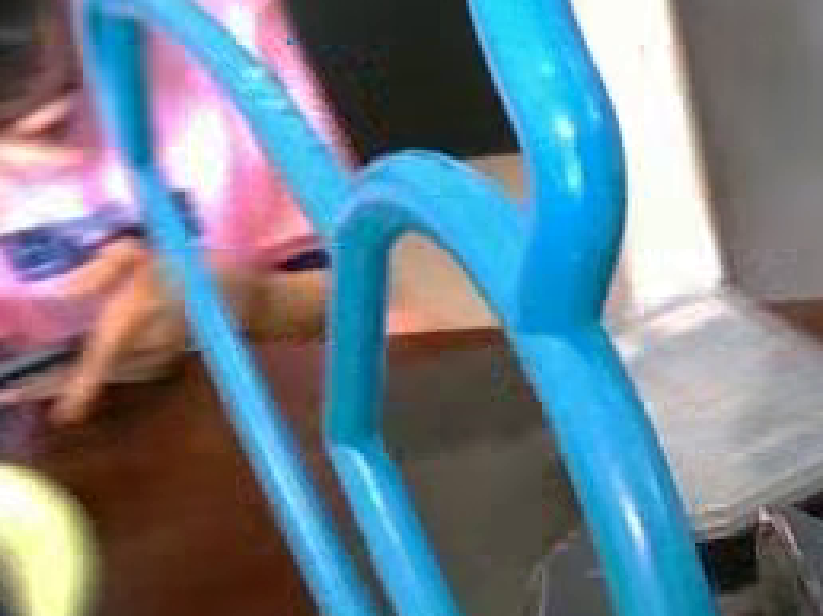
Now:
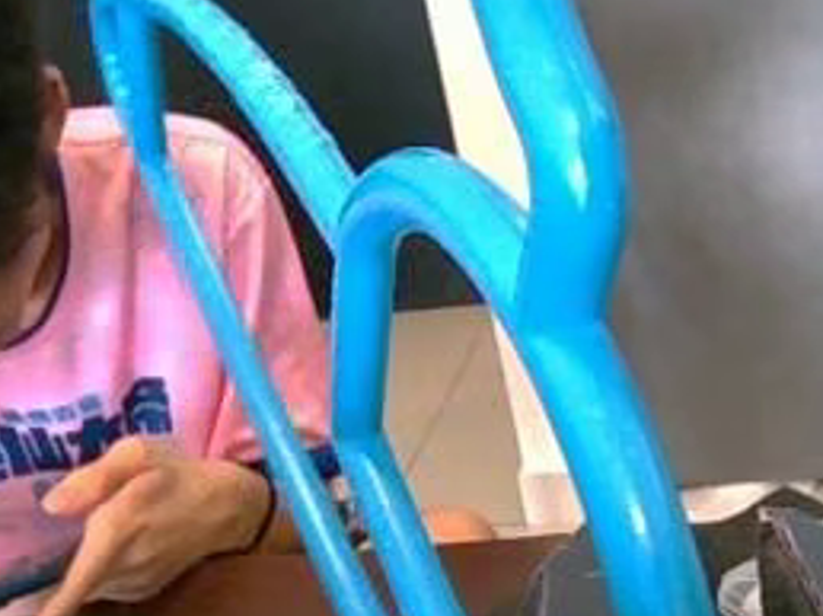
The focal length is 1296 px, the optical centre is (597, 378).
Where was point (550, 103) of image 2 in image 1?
moved
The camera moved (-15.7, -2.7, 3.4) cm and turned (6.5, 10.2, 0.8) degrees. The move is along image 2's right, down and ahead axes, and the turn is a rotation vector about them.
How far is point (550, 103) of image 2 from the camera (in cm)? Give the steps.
In image 1: it moved, so can't triangulate
Depth ≈ 7.4 cm
